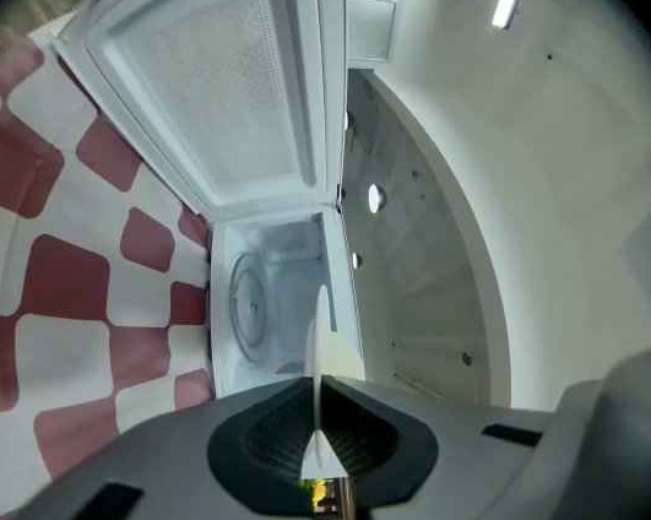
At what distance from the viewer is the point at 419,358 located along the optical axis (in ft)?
12.967

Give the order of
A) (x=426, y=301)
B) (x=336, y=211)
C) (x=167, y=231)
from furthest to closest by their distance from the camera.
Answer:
(x=426, y=301) > (x=336, y=211) > (x=167, y=231)

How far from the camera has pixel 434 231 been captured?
3371 mm

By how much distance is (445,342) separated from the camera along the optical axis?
10.256 ft

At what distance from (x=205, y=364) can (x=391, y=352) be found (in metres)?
6.076

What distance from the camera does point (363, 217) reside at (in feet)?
21.326

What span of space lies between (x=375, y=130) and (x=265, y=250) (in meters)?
5.700

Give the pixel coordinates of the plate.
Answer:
(319, 332)

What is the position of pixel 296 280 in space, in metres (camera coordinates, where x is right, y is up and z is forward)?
(-0.088, -0.060, 0.544)

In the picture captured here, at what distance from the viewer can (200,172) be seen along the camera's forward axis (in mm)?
216

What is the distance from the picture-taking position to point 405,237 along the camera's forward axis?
4.519 meters

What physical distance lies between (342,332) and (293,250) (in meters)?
0.314

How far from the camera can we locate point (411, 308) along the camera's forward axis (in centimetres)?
443.7

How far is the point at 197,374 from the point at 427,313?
4.446m

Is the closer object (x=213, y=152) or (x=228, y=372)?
(x=213, y=152)

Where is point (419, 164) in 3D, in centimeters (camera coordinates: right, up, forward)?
(180.0, 183.7, 323.9)

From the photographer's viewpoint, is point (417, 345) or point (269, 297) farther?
point (417, 345)

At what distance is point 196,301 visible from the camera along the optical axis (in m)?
0.259
